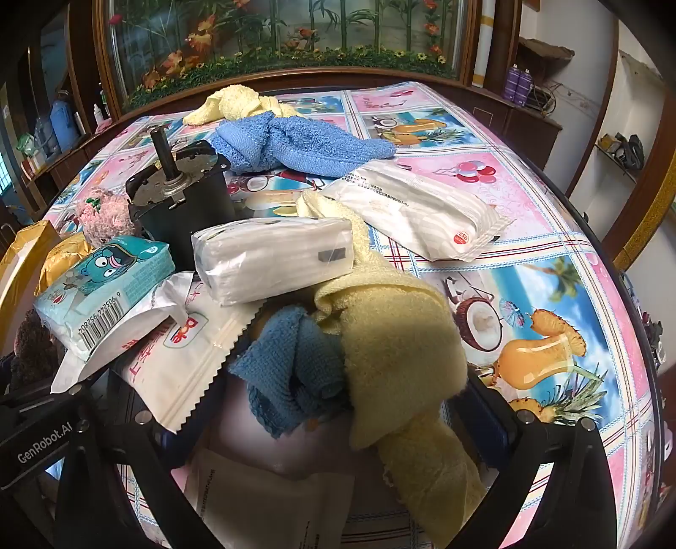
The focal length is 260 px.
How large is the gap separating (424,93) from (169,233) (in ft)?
1.54

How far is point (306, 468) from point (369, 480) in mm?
27

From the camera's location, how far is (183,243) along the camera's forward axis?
12.5 centimetres

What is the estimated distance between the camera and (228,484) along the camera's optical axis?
0.08 metres

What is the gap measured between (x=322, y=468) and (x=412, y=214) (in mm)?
146

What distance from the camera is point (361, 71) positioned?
84.7 centimetres

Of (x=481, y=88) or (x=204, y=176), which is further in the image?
(x=481, y=88)

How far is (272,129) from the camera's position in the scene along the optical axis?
182 mm

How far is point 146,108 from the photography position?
796 mm

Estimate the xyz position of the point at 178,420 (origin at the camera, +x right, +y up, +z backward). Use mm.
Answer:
(-50, -43, -64)

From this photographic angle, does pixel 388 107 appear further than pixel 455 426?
Yes

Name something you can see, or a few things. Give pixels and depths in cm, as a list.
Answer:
- yellow towel (401,351): 7.5 cm

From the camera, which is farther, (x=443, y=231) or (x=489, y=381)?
(x=443, y=231)

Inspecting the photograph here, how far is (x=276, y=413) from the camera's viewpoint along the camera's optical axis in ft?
0.28

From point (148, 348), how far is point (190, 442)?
0.131ft

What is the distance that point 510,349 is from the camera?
0.377ft

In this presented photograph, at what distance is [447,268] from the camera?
14.9 centimetres

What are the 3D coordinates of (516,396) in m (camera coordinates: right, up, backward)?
(0.092, -0.056, -0.100)
